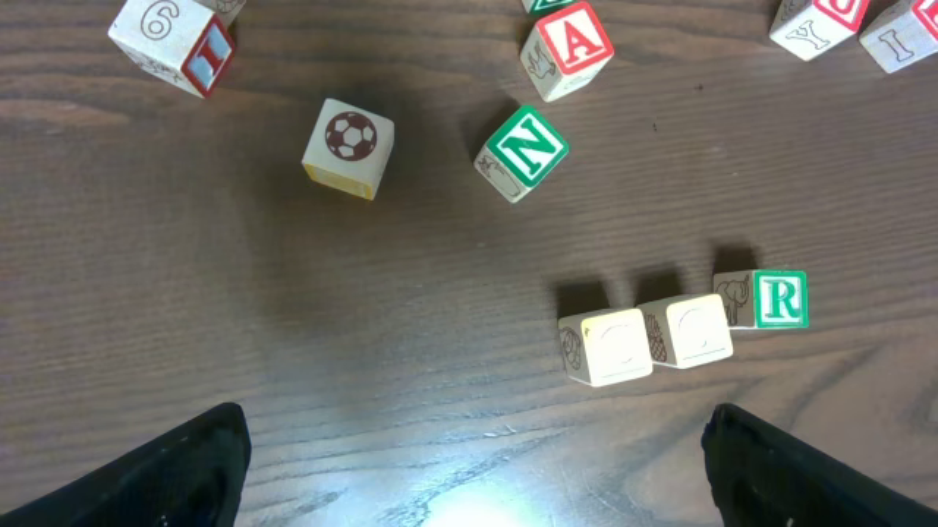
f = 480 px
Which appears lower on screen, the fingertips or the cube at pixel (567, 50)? The fingertips.
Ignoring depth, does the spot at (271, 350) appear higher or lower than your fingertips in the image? Higher.
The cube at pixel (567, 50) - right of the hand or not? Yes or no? Yes.
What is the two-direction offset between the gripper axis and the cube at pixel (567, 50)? Right: 4.4 centimetres, up: 6.4 centimetres.
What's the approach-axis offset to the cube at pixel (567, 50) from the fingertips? 16.9 centimetres.
